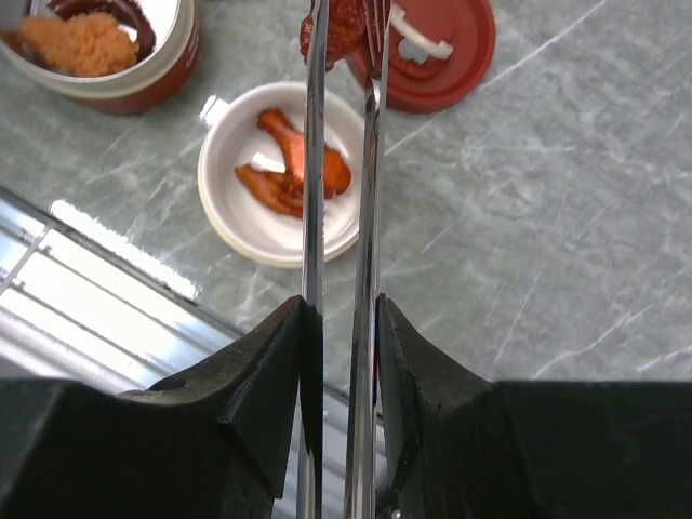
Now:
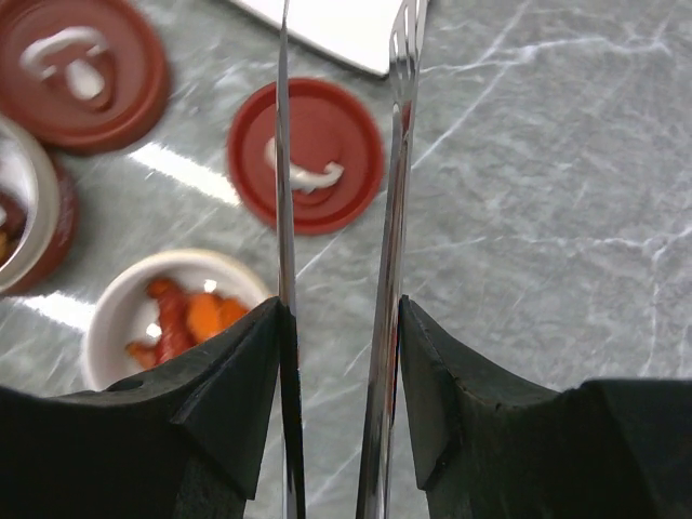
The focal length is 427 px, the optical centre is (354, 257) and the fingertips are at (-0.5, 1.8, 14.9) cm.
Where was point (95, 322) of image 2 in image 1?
[207, 148]
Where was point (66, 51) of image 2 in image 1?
out of view
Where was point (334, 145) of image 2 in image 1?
[450, 22]
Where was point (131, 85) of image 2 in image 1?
out of view
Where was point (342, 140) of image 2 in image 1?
[456, 20]
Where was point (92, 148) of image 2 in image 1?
out of view
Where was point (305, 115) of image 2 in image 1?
out of view
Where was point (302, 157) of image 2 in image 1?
[421, 22]
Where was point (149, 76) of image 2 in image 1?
out of view
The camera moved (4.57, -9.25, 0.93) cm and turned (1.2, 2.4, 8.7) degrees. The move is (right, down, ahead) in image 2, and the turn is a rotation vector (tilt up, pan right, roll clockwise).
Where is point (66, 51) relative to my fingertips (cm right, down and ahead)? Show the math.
In image 1: out of view, so can't triangulate
Depth ≈ 27.2 cm
Right of the camera ≈ -18.6 cm
Down from the camera ≈ -13.3 cm
Offset = (right, down, depth) - fingertips = (-18.6, -13.3, 27.2) - (-0.5, 1.8, 14.9) = (-18.1, -15.1, 12.3) cm
Is that point where the fingertips would close? no
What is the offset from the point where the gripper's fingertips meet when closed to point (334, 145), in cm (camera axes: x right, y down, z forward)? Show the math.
In image 1: (450, 22)
Lens distortion: small
Corrected for the turn = (450, 22) rotated by (-1.2, -2.4, -8.7) degrees = (395, 25)
Parallax in y = 25 - 145 = -120 px
Pixels from centre = 25 - 257 = -232 px
Depth = (focal length × move down - pixels from centre × move ahead) / parallax = (427 × (-9.25) - (-232) × 0.93) / (-120) = (-3949.75 - (-215.76)) / (-120) = -3733.99 / (-120) = 31.1 cm
Right of the camera = (x - centre x) × depth / focal length = (334 - 354) × 31.1 / 427 = -1.5 cm
Down from the camera = (y - centre y) × depth / focal length = (145 - 257) × 31.1 / 427 = -8.2 cm
Offset = (right, down, depth) - fingertips = (-1.5, -8.2, 31.1) - (-0.5, 1.8, 14.9) = (-1.0, -10.0, 16.2) cm
Is that point where the fingertips would close? no
